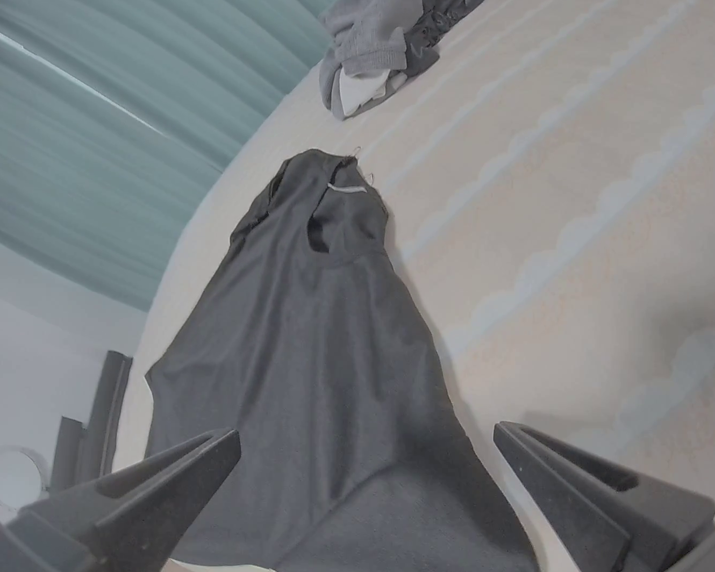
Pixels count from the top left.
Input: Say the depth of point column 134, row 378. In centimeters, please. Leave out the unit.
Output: 74.8
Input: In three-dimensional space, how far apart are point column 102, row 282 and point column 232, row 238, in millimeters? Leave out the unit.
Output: 2410
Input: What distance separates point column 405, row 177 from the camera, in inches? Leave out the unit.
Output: 8.7
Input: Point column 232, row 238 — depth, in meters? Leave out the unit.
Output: 0.416
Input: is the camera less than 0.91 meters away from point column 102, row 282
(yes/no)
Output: no
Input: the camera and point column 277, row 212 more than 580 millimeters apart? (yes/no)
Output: no
